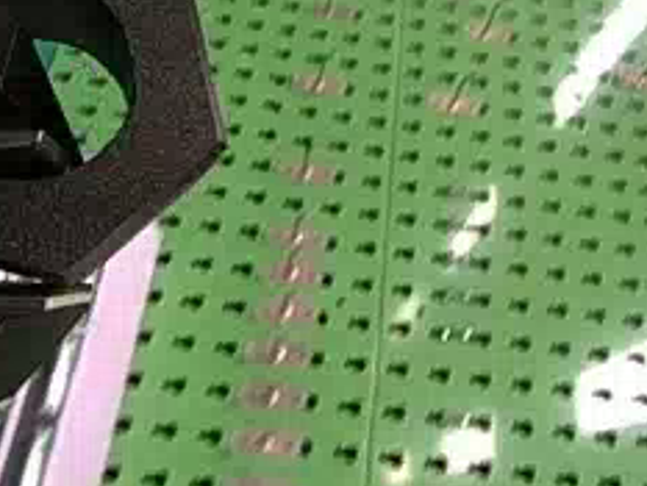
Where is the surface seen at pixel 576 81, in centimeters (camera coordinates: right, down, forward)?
(39.1, -25.0, 91.0)

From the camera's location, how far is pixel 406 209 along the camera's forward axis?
793 mm

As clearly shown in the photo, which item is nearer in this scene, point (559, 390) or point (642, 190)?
point (559, 390)

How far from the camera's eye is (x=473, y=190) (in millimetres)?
815

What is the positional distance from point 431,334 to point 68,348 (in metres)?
0.410

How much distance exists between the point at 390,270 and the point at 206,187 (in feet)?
0.855

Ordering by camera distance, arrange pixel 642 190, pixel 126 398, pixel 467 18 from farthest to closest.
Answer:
pixel 467 18
pixel 642 190
pixel 126 398

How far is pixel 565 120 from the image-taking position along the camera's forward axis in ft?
2.872

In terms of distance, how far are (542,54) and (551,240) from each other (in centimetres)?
32.4

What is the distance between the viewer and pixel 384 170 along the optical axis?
816 mm

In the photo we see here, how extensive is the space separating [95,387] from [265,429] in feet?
0.614

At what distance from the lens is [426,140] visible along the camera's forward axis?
33.18 inches

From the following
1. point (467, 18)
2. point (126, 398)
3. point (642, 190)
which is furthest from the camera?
point (467, 18)

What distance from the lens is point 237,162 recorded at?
80.3 centimetres

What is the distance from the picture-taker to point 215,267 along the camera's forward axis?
73.8cm

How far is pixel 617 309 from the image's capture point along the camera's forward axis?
757 millimetres

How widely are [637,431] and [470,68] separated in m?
0.549

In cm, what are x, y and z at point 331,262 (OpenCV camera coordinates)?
(1.1, 2.4, 75.4)

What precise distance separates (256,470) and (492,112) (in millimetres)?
585

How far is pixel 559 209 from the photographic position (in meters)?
0.812

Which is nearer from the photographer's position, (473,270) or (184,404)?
(184,404)

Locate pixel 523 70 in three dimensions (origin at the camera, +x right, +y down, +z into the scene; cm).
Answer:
(30.9, -26.6, 91.1)

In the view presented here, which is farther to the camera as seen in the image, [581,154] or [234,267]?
[581,154]
